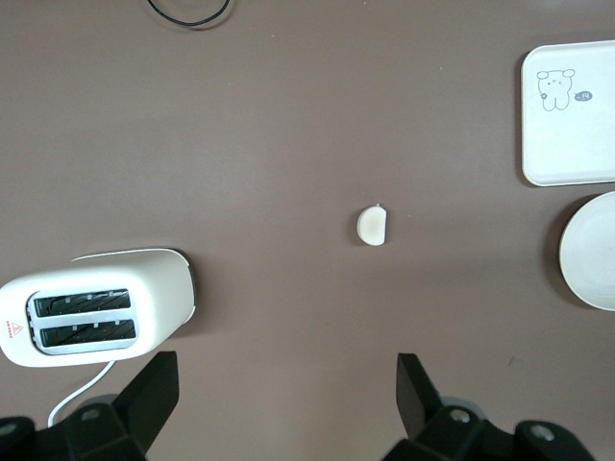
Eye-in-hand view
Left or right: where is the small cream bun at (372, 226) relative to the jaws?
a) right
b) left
a
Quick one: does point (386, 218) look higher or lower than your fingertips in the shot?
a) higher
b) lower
a
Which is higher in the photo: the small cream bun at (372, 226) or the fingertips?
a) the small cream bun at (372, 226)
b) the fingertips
a
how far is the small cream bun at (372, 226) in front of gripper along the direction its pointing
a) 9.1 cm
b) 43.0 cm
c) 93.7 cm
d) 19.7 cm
b
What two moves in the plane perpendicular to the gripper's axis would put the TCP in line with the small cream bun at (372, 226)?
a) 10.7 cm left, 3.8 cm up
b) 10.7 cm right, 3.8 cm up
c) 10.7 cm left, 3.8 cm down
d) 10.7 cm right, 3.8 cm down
b
